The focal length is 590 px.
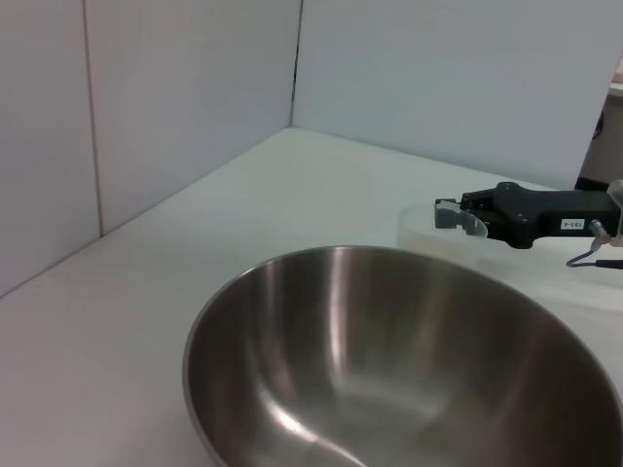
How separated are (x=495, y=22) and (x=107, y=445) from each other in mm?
616

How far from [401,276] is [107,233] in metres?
0.295

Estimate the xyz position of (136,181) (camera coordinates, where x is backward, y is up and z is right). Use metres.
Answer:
(-0.570, 0.052, -0.161)

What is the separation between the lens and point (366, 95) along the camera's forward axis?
31.62 inches

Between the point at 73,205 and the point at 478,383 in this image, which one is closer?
the point at 478,383

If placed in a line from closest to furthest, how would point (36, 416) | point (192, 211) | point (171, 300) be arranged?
1. point (36, 416)
2. point (171, 300)
3. point (192, 211)

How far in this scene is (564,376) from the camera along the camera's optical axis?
13.21 inches

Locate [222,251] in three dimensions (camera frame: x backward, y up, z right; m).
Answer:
(-0.549, -0.014, -0.077)

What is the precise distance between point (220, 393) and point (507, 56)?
1.860 ft

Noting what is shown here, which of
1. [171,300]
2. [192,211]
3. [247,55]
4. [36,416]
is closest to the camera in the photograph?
[36,416]

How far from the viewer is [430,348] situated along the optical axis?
0.398 m

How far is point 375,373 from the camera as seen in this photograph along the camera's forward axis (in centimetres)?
40.5

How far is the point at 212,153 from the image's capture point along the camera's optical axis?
68.4 cm

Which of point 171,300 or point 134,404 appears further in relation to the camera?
point 171,300

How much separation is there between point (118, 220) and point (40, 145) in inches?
5.00

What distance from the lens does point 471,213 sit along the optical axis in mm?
525

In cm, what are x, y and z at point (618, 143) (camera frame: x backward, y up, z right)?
(-156.0, 24.1, 81.6)

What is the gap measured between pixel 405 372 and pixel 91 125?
0.318 m

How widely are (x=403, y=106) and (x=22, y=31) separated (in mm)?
501

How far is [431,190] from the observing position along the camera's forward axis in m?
0.710

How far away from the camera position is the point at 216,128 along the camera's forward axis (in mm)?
676

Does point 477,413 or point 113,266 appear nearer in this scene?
point 477,413

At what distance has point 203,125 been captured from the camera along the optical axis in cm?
65.0
